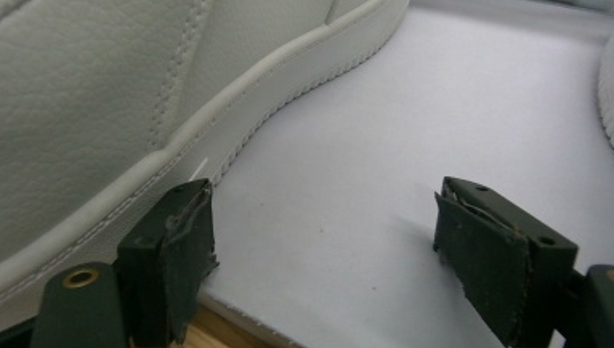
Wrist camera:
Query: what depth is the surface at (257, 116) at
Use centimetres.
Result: 12.8 cm.
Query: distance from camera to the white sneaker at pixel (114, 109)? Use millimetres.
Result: 66 mm.
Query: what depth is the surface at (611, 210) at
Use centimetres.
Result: 11.7 cm.
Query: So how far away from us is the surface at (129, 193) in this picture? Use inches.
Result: 3.0 in.
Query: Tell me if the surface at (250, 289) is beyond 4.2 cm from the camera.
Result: Yes.
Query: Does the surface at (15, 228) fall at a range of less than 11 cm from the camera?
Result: Yes.
